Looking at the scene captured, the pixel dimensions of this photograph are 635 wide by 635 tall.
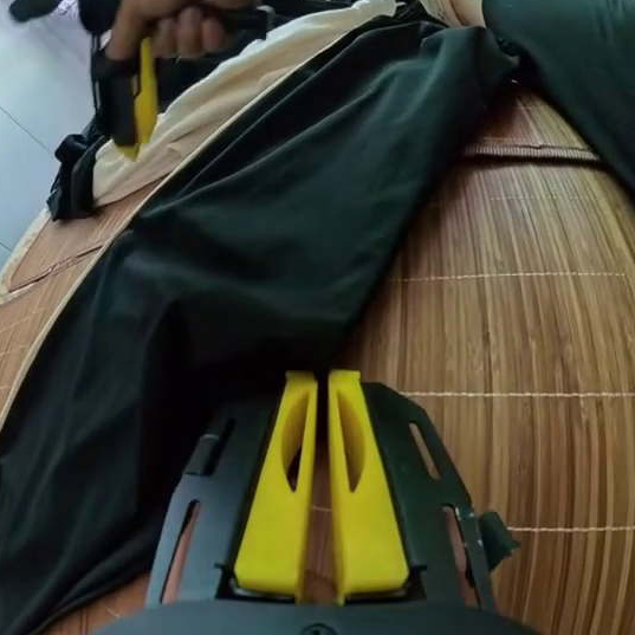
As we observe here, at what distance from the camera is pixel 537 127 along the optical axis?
0.269 meters

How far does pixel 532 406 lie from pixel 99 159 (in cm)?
77.9

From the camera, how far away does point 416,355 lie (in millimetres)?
203

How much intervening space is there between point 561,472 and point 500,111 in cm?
35.6

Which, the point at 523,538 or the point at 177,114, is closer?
the point at 523,538

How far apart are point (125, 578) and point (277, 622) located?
0.254m

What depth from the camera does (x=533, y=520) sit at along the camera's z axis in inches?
5.08

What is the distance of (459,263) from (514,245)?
4.4 centimetres

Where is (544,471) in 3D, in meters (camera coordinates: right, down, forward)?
(0.122, 0.077, 0.140)

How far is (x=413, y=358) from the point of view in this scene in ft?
0.665

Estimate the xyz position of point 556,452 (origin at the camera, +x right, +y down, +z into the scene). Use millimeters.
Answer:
(130, 67, 142)

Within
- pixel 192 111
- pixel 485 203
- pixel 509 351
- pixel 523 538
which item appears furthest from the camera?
pixel 192 111

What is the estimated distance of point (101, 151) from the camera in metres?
0.554

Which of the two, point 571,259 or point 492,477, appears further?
point 571,259

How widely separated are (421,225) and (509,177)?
0.094 m

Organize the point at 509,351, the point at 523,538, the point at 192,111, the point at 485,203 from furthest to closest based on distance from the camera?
the point at 192,111 → the point at 485,203 → the point at 509,351 → the point at 523,538

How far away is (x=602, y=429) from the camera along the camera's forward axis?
0.136 m

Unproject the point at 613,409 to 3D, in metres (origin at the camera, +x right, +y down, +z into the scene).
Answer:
(0.168, 0.044, 0.138)

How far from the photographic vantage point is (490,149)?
27.0 cm

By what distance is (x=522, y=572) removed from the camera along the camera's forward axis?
4.61 inches

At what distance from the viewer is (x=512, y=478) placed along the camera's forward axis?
14.5 cm

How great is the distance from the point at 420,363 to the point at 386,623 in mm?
170
